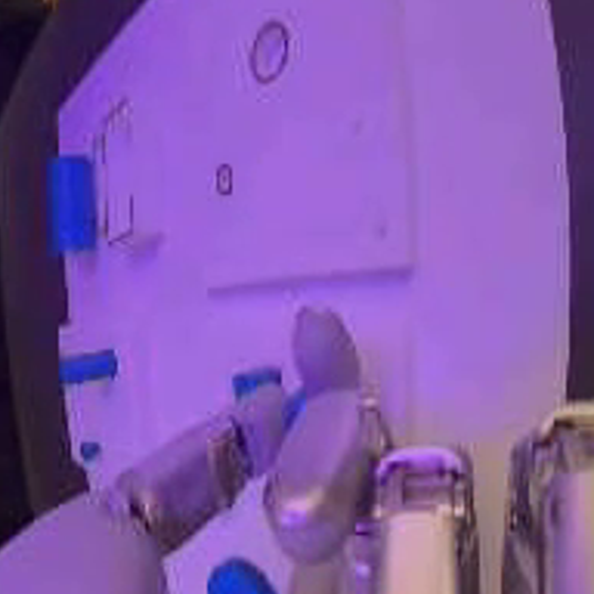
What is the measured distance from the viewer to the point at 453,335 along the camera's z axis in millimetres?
136

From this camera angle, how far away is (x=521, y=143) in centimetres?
12.1

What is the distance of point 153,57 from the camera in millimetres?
248

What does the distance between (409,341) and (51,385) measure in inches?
16.44

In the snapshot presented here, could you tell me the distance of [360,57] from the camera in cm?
15.3

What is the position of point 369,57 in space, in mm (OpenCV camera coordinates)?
(27, -72, 150)

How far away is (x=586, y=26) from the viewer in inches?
4.17

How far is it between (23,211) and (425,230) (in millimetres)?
505

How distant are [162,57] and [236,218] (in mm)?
113

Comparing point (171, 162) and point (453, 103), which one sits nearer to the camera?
point (453, 103)

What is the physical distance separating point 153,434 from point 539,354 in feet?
0.733

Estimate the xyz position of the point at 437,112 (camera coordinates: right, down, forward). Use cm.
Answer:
(4.7, -5.1, 13.7)

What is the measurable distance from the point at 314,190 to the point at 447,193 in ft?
0.171

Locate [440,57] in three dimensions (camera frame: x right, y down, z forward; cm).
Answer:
(4.9, -6.7, 13.6)

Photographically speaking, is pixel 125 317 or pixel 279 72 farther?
pixel 125 317

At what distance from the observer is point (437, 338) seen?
139mm

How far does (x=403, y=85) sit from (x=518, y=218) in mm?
54

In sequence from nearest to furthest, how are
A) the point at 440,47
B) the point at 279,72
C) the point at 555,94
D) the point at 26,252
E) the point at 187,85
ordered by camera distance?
the point at 555,94 → the point at 440,47 → the point at 279,72 → the point at 187,85 → the point at 26,252

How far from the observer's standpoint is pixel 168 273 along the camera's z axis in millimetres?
237

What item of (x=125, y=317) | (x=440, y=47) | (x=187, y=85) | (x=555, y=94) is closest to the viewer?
(x=555, y=94)

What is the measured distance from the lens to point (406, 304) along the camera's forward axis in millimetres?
146

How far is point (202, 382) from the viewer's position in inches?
8.59

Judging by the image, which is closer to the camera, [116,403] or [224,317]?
[224,317]
